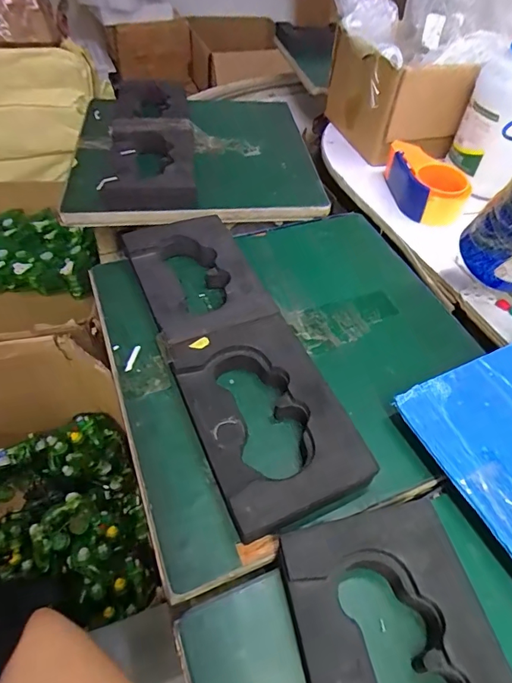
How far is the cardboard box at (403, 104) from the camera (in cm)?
76.4
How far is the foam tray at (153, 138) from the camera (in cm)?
76.2
